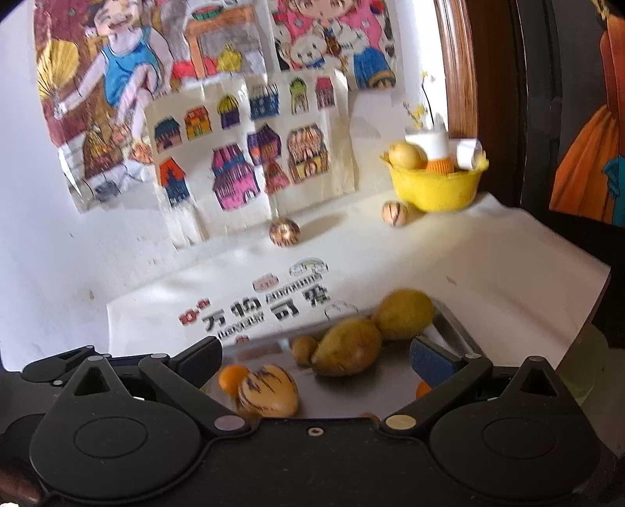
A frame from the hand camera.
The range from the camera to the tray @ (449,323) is 29.8 cm.
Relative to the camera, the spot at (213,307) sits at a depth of 40.7 cm.
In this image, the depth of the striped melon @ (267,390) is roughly 23.5 cm.
